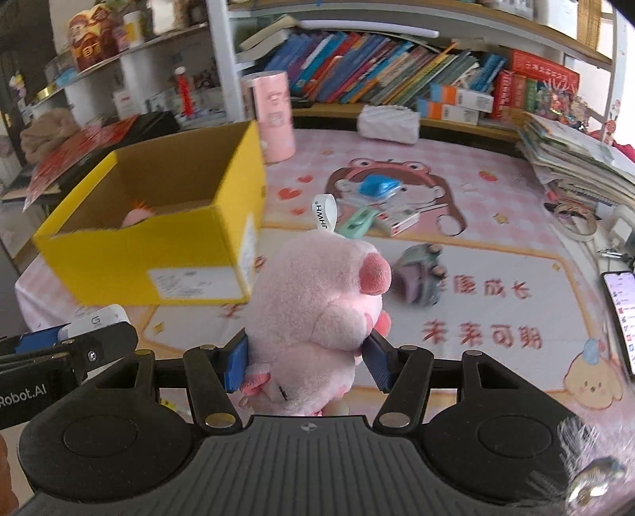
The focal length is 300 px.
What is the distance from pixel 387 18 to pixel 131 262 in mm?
753

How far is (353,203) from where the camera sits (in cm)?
40.9

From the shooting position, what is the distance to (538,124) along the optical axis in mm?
371

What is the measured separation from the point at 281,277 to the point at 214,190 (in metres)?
0.353

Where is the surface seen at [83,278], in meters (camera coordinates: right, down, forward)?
(-0.252, 0.016, 0.264)

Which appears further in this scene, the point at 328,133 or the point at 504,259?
the point at 328,133

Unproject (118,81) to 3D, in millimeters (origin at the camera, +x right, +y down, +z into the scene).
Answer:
(-830, -800, 919)

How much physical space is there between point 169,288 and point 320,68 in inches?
24.45

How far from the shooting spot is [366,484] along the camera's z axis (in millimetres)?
40

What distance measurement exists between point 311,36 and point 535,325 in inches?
28.49

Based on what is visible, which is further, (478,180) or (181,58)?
(181,58)

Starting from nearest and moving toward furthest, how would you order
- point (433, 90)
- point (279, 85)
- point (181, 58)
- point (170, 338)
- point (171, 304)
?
point (170, 338), point (171, 304), point (279, 85), point (433, 90), point (181, 58)

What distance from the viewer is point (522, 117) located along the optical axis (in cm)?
54.8

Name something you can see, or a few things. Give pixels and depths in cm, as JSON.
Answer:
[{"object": "pink canister", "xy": [272, 114], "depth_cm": 45.5}, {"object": "pink plush pig", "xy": [317, 313], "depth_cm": 11.8}, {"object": "grey-purple toy car", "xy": [417, 273], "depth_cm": 26.0}, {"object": "pink mat", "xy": [476, 242], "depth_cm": 33.5}, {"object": "white pouch", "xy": [389, 122], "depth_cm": 52.2}, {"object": "small box", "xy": [399, 221], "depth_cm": 35.0}]

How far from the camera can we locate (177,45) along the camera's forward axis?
78.8 cm

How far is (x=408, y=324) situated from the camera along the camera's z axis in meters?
0.264

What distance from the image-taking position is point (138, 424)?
0.050m

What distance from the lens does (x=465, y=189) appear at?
0.425 m
